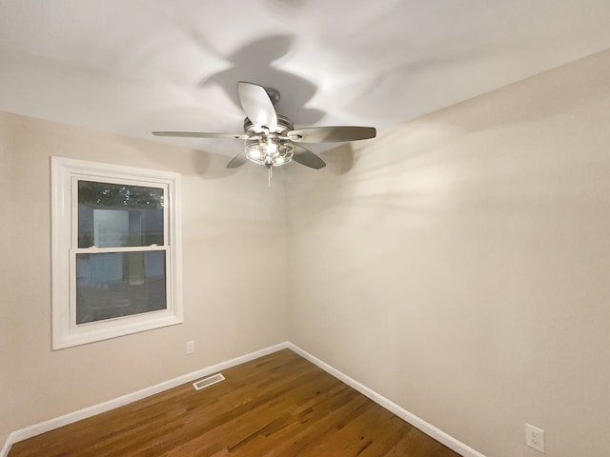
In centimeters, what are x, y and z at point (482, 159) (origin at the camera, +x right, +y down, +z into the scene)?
(114, -44, 157)

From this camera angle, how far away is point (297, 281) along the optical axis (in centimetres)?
308

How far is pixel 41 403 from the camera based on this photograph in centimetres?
183

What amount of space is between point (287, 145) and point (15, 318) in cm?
230

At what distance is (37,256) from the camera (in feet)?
6.01

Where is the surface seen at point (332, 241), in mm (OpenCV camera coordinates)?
(290, 137, 2602)

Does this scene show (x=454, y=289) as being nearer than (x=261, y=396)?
Yes

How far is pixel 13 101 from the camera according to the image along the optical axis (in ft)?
5.29

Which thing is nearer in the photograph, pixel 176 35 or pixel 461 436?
pixel 176 35

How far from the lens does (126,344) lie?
2180 mm

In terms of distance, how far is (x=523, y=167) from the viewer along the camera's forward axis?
4.62 feet

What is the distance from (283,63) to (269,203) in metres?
1.94

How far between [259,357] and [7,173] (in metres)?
2.80

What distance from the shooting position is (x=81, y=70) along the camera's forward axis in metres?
1.32

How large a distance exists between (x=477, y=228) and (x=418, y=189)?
1.61ft

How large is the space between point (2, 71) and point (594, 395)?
11.5 feet

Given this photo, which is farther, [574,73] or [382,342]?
[382,342]

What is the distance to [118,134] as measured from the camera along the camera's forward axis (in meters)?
2.17

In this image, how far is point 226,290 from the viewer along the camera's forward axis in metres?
2.77

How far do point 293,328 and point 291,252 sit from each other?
0.99 meters

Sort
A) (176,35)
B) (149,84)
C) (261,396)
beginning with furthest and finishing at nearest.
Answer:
1. (261,396)
2. (149,84)
3. (176,35)

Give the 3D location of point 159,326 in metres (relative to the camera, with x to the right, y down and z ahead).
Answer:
(-1.39, 0.94, 2.33)

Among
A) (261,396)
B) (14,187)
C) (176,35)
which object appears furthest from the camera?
(261,396)
